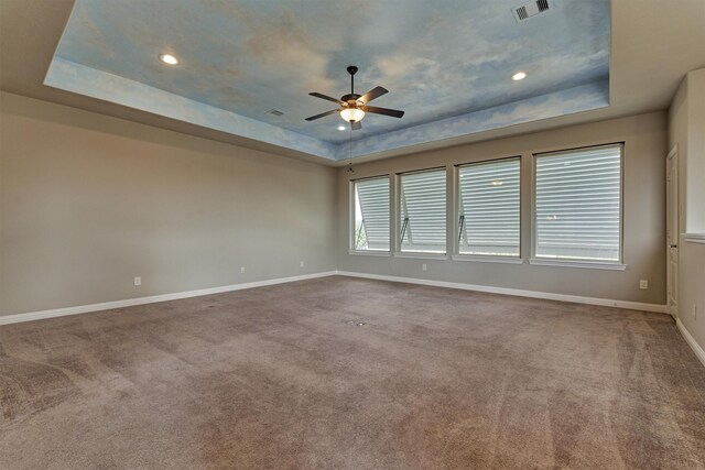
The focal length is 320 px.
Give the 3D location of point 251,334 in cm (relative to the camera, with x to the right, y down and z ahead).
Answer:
(-114, 112, 360)

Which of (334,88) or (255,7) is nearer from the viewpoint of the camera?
(255,7)

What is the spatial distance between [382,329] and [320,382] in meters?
1.44

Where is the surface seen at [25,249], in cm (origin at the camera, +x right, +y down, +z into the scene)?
(-418, 18, 407)

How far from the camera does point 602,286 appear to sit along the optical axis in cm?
484

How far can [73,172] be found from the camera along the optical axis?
444cm

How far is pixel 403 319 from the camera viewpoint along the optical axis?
4.14 metres

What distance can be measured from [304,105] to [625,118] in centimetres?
479

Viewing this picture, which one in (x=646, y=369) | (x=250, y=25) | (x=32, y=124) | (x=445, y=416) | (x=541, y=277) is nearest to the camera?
(x=445, y=416)

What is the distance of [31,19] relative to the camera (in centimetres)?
259

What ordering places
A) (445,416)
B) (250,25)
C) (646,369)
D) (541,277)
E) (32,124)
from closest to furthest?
1. (445,416)
2. (646,369)
3. (250,25)
4. (32,124)
5. (541,277)

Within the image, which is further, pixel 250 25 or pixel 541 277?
pixel 541 277

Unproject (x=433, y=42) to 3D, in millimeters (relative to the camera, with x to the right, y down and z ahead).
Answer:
(870, -2071, 3418)

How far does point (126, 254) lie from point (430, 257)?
548 centimetres

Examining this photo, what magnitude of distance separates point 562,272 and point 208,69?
5.98m

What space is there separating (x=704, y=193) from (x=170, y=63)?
6.09 meters

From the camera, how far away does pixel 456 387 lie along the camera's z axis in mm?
2338

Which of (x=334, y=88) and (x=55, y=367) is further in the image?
(x=334, y=88)

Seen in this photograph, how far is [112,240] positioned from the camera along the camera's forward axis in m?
4.78

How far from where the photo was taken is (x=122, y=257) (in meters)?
4.87

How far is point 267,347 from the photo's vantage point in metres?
3.19

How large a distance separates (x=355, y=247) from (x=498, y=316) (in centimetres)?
446

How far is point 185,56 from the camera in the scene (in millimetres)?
3674
